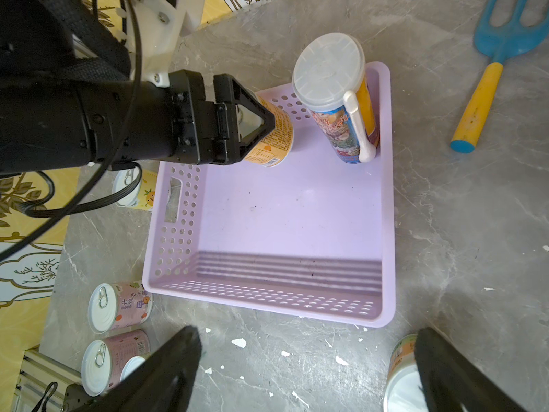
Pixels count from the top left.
(1) Work out how far the white lid at pixel (329, 70) is from the camera's viewpoint.
Solution: 20.2 centimeters
(2) Compared to point (249, 334), how much farther from the lens is point (198, 38)?
Solution: 20.2 centimeters
(3) At what distance from the camera does point (452, 122) appear?
Solution: 27.0 centimeters
(4) what is distance of point (108, 183) to the camera
Solution: 60.0 centimeters
(5) Distance of point (334, 107) from camera < 30 centimeters? Yes or no?
Solution: yes
(6) Depth check: which is nearer the camera, point (142, 307) or point (290, 243)?
Solution: point (290, 243)
